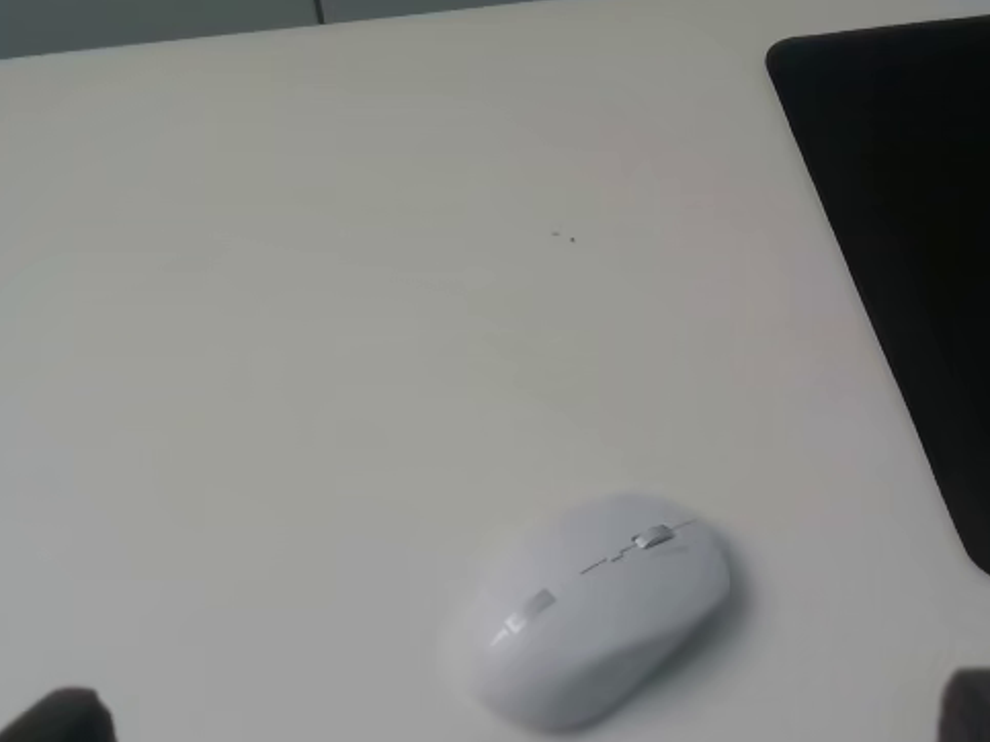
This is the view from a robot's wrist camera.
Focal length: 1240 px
**length the white mouse at (605, 589) please**
About 10.0 centimetres

**Tell me the distance from the camera to the grey scroll wheel at (656, 533).**
About 41.8 centimetres

**Report the depth value at the white mouse at (605, 589).**
About 40.0 centimetres

